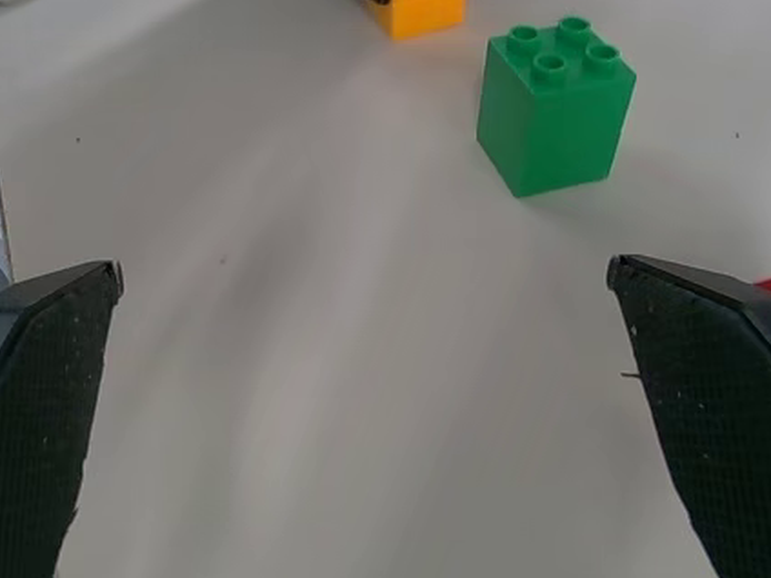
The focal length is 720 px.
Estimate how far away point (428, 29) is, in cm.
28.0
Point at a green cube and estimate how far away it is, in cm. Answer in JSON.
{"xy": [557, 88], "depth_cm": 19.4}
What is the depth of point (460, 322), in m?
0.184
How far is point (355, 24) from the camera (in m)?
0.288
